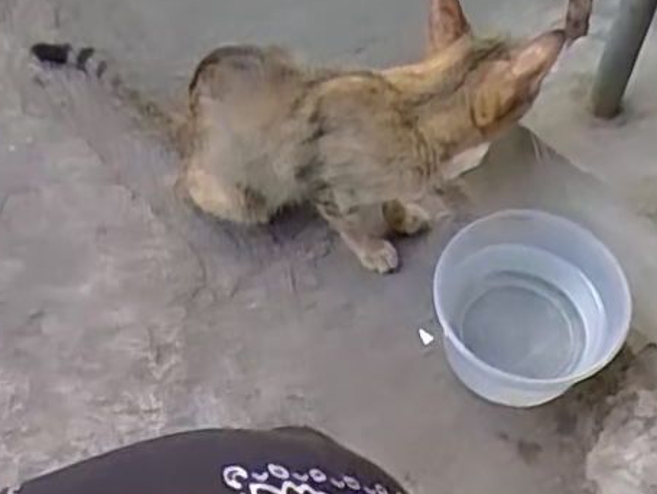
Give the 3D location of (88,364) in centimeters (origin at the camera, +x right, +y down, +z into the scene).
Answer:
(-19.6, 9.6, 71.0)

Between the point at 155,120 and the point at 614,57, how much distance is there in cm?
42.3

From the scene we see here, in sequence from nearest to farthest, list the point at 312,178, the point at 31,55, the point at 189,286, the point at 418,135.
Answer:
the point at 418,135 < the point at 312,178 < the point at 189,286 < the point at 31,55

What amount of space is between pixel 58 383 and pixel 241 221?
0.673ft

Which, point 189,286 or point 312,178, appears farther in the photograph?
point 189,286

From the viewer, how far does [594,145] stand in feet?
2.35

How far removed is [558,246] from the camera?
70.0 centimetres

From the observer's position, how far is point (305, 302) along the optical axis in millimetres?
745

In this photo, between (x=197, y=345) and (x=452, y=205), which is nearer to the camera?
(x=197, y=345)

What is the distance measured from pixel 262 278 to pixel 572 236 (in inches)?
10.63

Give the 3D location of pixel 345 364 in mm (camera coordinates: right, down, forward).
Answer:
(14, 95, 703)

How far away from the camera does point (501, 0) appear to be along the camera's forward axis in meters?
1.10

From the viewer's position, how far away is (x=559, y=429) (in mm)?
699

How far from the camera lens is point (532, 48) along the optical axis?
0.60 m

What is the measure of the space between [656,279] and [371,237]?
23.7 centimetres

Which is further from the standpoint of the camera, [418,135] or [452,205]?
[452,205]

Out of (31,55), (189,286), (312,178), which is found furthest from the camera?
(31,55)

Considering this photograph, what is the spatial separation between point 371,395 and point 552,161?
23.7 centimetres

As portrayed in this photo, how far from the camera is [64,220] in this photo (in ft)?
2.62

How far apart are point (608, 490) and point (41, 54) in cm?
66.4

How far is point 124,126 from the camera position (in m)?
0.85

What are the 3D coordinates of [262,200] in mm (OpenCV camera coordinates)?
(-56, -39, 732)

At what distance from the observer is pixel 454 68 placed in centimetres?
60.0
